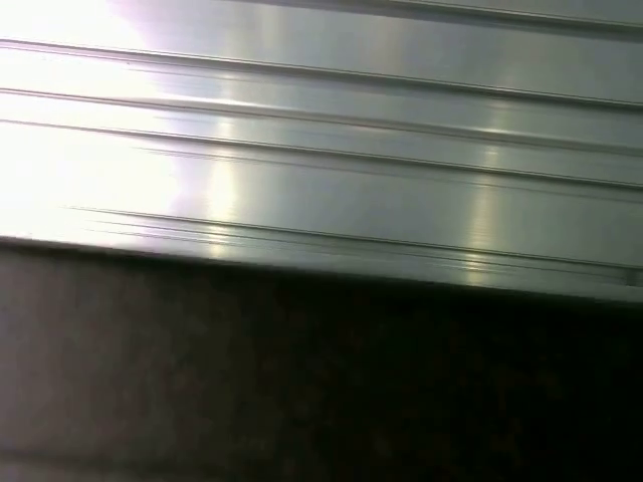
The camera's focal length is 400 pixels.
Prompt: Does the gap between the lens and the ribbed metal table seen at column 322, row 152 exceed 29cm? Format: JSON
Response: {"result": false}

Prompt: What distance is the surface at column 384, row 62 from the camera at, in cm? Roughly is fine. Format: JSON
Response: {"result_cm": 18}

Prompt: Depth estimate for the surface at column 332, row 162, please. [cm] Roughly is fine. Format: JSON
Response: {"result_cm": 18}

